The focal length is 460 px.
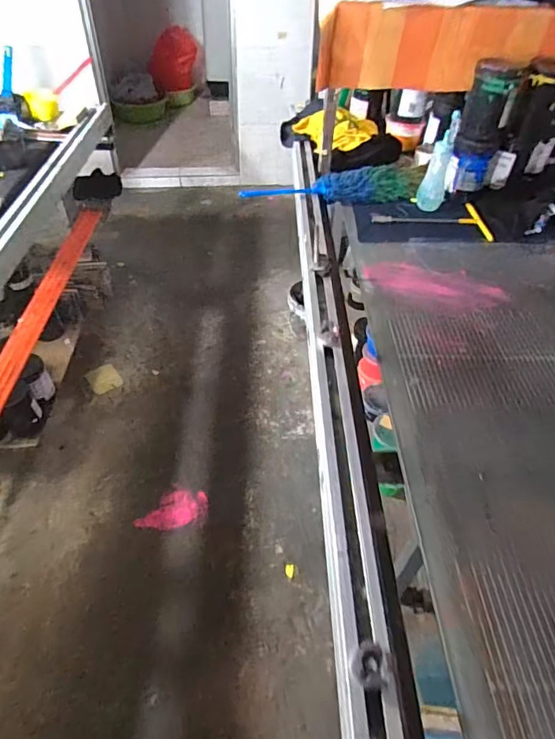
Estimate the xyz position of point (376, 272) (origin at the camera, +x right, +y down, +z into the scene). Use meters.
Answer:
(0.204, -0.201, 0.955)

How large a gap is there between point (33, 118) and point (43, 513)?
1196 mm

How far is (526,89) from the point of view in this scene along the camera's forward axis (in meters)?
1.07

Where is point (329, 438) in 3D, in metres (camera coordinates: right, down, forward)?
(0.073, 0.098, 0.662)

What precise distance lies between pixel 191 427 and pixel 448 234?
3.217 ft

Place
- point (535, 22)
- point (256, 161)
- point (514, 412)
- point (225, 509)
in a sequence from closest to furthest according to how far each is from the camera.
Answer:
point (514, 412)
point (535, 22)
point (225, 509)
point (256, 161)

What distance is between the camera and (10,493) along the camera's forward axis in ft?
4.53

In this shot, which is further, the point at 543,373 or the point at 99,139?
the point at 99,139

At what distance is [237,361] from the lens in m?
1.79

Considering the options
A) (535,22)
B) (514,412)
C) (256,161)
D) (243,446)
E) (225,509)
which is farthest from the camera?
(256,161)

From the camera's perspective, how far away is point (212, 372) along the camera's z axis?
1.74 m

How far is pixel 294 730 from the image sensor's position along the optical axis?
1.03 meters

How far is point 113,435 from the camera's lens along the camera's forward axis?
5.068 ft

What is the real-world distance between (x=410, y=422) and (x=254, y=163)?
2192mm

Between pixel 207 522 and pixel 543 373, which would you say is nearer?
pixel 543 373

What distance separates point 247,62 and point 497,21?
1517 millimetres

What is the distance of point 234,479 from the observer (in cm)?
146.7

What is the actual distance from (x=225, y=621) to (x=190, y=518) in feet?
0.96

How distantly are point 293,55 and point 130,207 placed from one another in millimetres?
1111

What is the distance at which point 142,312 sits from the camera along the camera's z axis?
6.321ft

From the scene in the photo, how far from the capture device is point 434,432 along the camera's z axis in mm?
706

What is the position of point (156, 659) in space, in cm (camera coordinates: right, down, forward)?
(-29.2, 69.9, 112.9)
